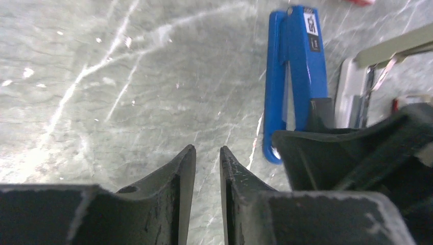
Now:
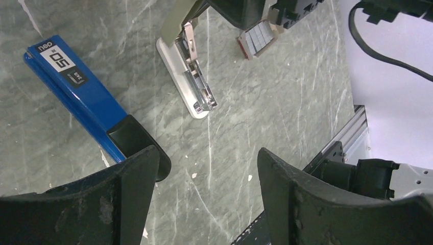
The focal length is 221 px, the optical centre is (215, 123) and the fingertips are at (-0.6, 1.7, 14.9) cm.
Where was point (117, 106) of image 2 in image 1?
[324, 84]
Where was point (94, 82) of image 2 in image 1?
[321, 56]
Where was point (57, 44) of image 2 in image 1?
[315, 14]
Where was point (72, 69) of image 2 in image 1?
[315, 36]
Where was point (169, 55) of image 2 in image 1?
[350, 76]
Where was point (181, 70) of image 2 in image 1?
[352, 93]
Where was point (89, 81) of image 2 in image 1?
[319, 53]
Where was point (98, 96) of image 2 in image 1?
[317, 69]
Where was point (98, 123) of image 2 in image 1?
[308, 88]
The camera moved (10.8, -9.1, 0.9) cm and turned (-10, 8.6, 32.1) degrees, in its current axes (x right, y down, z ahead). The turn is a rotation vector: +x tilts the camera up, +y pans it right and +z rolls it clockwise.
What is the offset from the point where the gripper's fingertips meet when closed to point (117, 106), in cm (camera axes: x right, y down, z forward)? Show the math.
In image 1: (324, 84)
Lens distortion: small
Without the rotation = (324, 84) rotated by (10, -8.6, -32.1) degrees = (245, 3)
Shift in x = 245 - 117 = 128 px
Pixels from centre = 245 - 215 = 30 px
Depth = (focal length * move right - pixels from centre * move ahead) / shift = (221 * 10.8 - 30 * 0.9) / 128 = (2386.8 - 27) / 128 = 2359.8 / 128 = 18.4 cm
Right of the camera: about -8.3 cm
Down from the camera: about -1.5 cm
Offset = (right, down, depth) - fingertips = (-8.3, -1.5, 18.4) - (-0.6, 1.7, 14.9) = (-7.7, -3.2, 3.5) cm
Between the fingers? no
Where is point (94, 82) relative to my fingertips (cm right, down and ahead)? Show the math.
In image 1: (321, 56)
Lens distortion: small
Without the rotation = (321, 56) rotated by (10, -8.6, -32.1) degrees = (228, -24)
Shift in x = 228 - 94 = 134 px
Pixels from centre = 228 - 215 = 13 px
Depth = (focal length * move right - pixels from centre * move ahead) / shift = (221 * 10.8 - 13 * 0.9) / 134 = (2386.8 - 11.7) / 134 = 2375.1 / 134 = 17.7 cm
Right of the camera: about -9.8 cm
Down from the camera: about -3.4 cm
Offset = (right, down, depth) - fingertips = (-9.8, -3.4, 17.7) - (-0.6, 1.7, 14.9) = (-9.2, -5.1, 2.8) cm
Between the fingers? no
